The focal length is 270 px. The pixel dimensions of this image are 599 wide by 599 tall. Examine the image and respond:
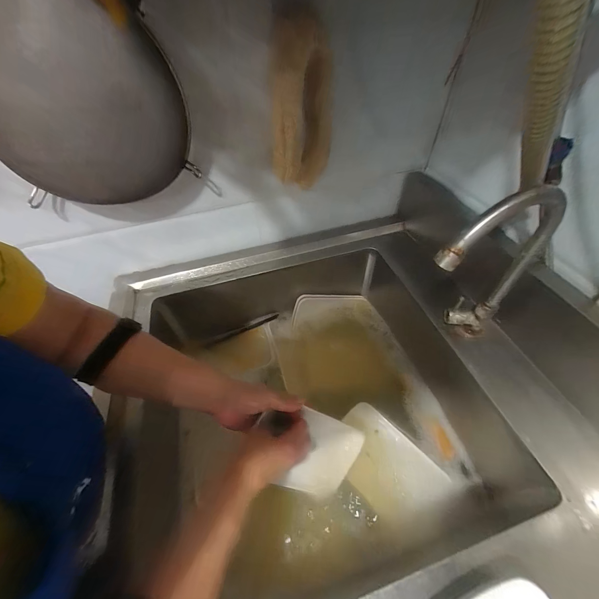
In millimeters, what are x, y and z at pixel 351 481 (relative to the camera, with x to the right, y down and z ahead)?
(94, 331, 490)

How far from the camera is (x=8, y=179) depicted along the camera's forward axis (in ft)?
1.282

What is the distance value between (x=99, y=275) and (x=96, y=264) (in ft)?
0.084

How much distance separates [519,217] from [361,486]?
1.767ft

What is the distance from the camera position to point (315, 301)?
70.0cm

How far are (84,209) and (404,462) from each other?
732 mm

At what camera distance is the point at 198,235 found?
571 millimetres

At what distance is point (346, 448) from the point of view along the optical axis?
1.552 feet

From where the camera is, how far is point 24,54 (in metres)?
0.291

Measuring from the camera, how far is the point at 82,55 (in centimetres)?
30.0

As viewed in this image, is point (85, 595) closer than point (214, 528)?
Yes

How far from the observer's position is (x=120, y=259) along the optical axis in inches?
21.34

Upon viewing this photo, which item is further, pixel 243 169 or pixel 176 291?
pixel 176 291

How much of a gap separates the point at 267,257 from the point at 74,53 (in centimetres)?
39.6

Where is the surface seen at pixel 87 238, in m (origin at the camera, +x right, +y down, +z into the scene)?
(-0.389, -0.111, 0.493)

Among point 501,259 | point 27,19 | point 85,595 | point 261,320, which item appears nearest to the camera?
point 85,595

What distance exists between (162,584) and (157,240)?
51.0 centimetres

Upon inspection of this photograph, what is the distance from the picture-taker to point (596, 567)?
281 mm

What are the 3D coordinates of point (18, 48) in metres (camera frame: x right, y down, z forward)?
(-0.299, -0.267, 0.286)

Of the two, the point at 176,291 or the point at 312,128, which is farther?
the point at 176,291

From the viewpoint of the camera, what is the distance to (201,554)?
0.840 feet

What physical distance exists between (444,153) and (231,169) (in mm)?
412

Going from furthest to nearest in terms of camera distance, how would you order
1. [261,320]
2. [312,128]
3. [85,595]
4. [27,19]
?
[261,320] → [312,128] → [27,19] → [85,595]
